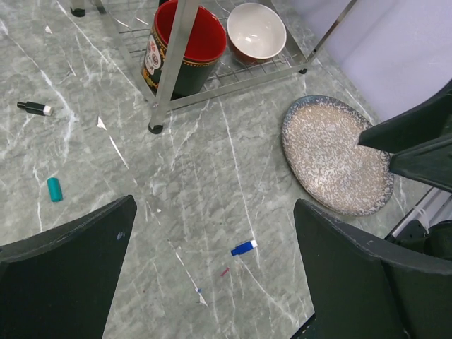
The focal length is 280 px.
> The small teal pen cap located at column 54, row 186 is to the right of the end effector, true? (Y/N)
N
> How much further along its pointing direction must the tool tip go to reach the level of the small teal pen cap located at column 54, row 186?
0.128 m
